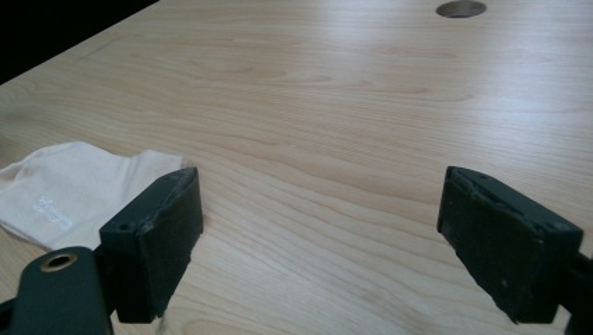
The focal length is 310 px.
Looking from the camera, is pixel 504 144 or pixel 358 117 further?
pixel 358 117

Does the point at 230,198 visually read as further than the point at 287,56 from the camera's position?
No

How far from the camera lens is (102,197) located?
0.690 feet

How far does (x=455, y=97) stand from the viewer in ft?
0.753

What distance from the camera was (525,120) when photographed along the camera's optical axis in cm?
20.0

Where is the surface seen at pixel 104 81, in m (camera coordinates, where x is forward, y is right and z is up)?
(0.377, -0.239, 0.107)

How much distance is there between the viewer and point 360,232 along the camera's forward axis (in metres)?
0.165

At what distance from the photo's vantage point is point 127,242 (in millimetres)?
62

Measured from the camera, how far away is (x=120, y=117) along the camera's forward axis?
0.304 metres

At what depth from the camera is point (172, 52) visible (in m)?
0.400

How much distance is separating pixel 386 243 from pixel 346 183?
0.047 m

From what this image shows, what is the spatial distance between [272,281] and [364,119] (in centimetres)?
13.7

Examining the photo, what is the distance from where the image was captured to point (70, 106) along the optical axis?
345 mm

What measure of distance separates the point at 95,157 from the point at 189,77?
5.49 inches

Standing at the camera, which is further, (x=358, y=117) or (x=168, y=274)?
(x=358, y=117)

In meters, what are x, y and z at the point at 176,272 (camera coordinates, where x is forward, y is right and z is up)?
(0.079, -0.031, -0.028)

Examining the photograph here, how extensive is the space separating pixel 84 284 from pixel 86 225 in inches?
6.74

